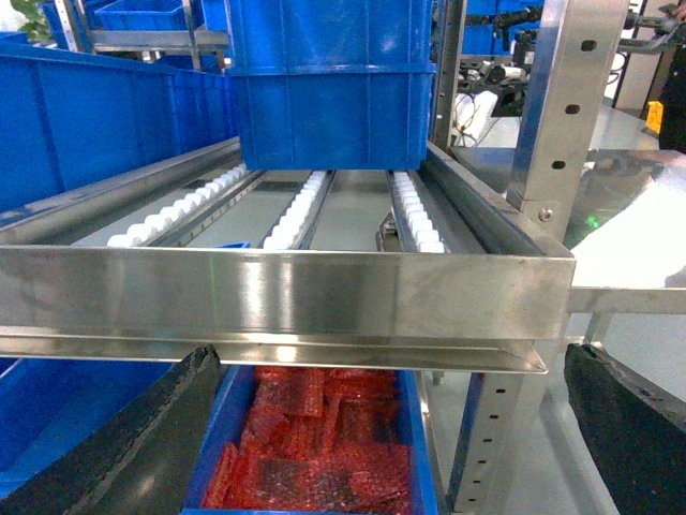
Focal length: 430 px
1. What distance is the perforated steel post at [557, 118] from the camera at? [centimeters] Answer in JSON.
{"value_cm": 38.9}
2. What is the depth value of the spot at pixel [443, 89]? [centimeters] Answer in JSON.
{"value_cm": 98.2}
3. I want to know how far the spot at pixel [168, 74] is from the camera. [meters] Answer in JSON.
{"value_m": 0.750}
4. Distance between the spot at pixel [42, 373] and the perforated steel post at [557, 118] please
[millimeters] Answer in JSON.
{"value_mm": 1046}
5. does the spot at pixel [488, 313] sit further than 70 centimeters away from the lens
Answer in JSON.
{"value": false}
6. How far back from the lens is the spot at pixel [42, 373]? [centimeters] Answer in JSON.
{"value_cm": 90.0}
